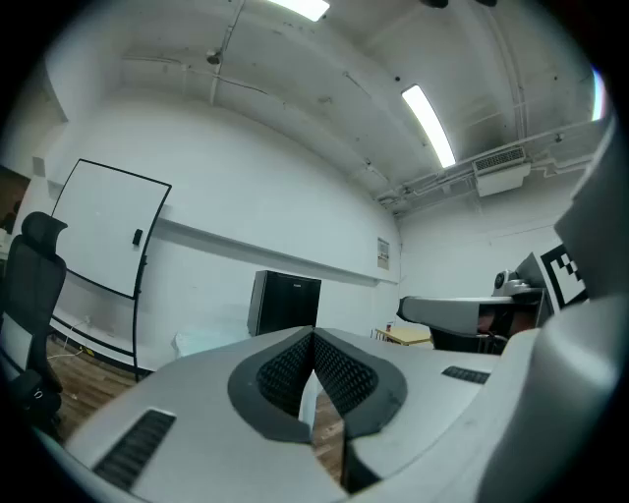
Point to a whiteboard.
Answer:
(109, 231)

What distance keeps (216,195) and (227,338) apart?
3.866 ft

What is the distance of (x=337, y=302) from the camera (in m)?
1.968

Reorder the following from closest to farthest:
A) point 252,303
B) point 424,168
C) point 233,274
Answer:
1. point 252,303
2. point 233,274
3. point 424,168

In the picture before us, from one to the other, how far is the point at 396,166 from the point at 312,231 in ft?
6.260

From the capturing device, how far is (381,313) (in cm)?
245.4

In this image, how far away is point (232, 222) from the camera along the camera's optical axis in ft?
4.034

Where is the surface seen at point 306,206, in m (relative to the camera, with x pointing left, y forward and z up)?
(0.099, 1.724, 0.544)

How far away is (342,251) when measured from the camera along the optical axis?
1958mm

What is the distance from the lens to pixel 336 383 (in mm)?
71

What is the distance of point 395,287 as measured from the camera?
9.045 ft

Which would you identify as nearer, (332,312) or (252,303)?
(252,303)

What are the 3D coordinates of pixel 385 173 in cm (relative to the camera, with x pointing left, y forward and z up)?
(-124.3, 226.6, 137.9)

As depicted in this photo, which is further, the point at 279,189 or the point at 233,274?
the point at 279,189

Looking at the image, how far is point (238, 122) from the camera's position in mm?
1329

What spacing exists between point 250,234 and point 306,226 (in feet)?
2.096

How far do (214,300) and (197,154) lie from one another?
140.9 centimetres

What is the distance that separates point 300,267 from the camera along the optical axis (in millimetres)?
1720
